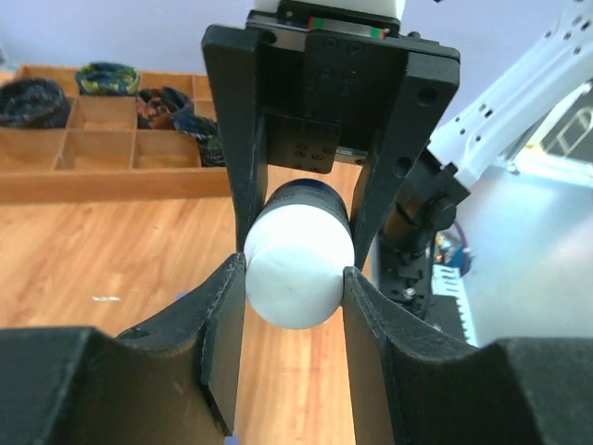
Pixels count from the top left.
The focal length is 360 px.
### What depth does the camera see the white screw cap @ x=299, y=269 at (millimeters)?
Estimated at 137 mm.

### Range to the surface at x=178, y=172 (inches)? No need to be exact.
It's about 18 in away.

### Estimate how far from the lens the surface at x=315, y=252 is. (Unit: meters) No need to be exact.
Approximately 0.14 m.

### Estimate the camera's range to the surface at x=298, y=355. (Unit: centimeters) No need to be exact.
Somewhere near 38 cm.

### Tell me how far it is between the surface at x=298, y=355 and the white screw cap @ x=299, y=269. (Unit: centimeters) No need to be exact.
Close to 27 cm.

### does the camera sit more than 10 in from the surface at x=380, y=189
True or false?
False.

